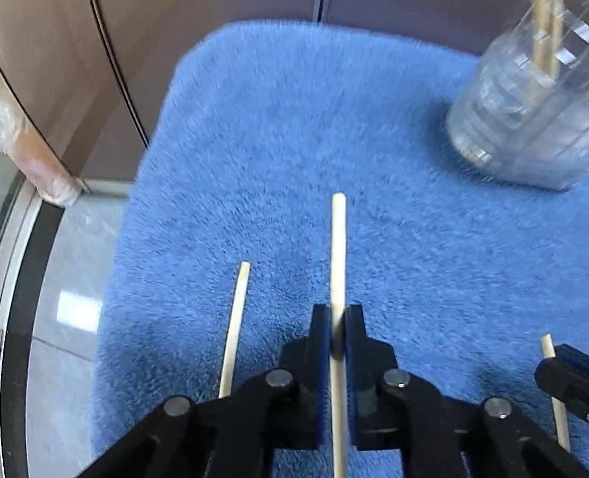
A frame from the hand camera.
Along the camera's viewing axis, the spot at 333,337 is 114 mm out.
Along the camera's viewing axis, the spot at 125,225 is 187 mm out.
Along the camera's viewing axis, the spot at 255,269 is 178 mm out.
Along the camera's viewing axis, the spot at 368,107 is 227 mm out.
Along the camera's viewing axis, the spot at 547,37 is 113 mm out.
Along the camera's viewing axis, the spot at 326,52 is 251 mm out.
